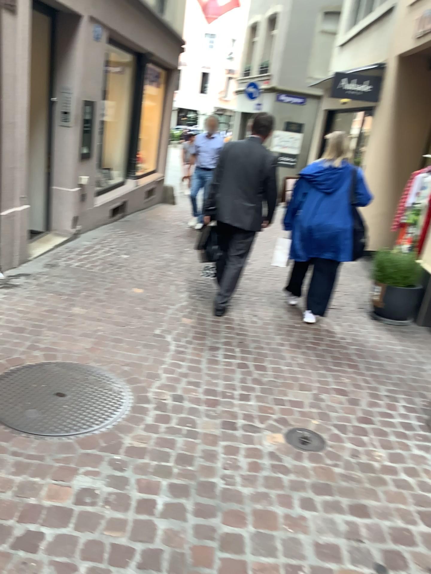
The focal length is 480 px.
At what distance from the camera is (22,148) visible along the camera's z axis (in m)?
4.05

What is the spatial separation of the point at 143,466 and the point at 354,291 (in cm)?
339

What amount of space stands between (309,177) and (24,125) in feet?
8.04

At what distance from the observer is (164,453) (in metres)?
2.13

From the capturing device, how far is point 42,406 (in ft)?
7.60

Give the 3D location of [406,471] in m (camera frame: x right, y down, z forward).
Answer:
(0.89, 0.88, 2.21)

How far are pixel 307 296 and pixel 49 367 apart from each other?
2345 millimetres

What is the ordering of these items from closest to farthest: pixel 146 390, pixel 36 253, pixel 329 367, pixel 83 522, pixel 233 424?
pixel 83 522
pixel 233 424
pixel 146 390
pixel 329 367
pixel 36 253

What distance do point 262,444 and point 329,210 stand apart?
2.18 meters

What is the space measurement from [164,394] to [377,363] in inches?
66.6

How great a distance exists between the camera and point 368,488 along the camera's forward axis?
2051mm

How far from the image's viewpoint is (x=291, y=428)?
2.48 m

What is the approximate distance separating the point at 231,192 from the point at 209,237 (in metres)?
0.42

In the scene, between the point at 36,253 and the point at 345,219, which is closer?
the point at 345,219

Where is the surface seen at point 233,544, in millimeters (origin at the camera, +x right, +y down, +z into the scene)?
(66, 932, 1674)

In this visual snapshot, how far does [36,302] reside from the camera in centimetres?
358

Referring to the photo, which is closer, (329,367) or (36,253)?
(329,367)

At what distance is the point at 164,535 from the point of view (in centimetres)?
167

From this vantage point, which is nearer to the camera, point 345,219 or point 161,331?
point 161,331

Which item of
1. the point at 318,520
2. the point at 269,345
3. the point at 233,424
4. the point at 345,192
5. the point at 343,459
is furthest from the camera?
the point at 345,192

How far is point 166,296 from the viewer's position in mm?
4293

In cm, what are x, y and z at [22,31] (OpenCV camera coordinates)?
(-149, -194, 368)

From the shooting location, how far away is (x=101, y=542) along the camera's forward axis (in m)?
1.60
